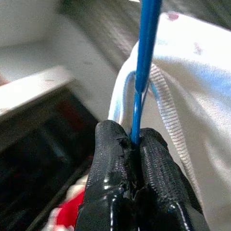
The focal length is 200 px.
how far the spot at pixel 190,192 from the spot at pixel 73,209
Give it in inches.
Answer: It comes to 31.8 in.
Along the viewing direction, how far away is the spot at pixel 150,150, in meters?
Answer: It's about 0.074 m away.
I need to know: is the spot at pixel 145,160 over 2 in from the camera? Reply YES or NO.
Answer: YES
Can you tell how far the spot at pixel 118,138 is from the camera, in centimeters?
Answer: It's roughly 7.6 cm from the lens.
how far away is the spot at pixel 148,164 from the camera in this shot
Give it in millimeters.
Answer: Maybe 68 mm.
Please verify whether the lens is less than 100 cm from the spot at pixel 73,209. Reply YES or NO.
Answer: YES
